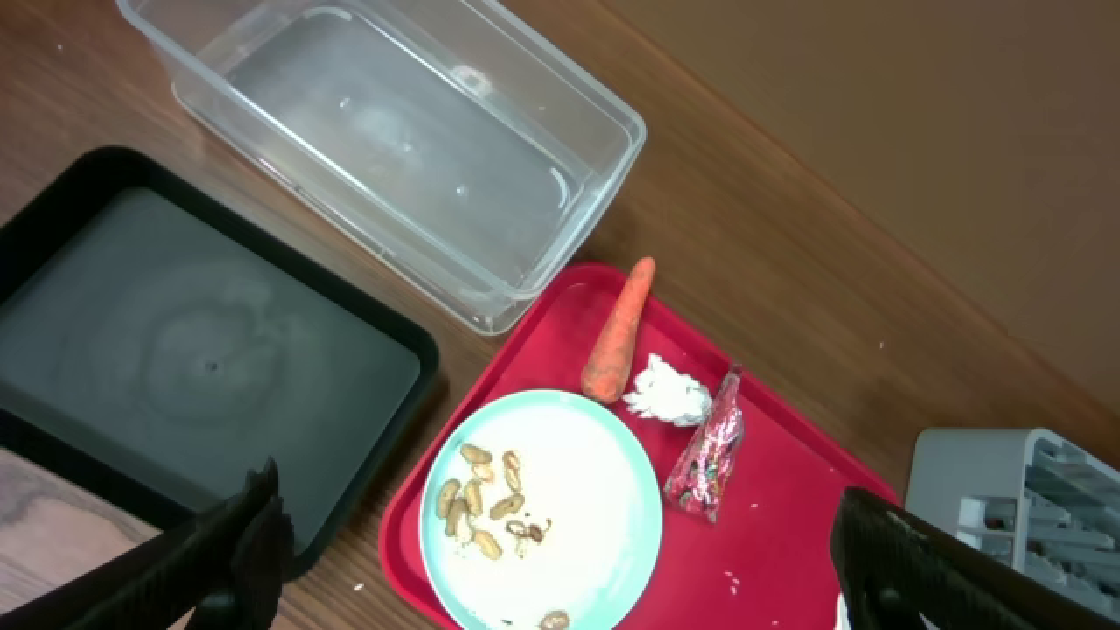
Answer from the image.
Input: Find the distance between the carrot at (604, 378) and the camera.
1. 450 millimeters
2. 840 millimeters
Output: 1
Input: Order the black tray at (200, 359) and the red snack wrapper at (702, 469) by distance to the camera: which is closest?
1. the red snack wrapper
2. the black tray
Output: 2
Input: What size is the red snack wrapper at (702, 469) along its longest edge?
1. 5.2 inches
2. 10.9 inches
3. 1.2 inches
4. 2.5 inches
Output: 1
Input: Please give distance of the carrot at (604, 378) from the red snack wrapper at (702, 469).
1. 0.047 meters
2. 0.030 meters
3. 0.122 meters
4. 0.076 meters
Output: 3
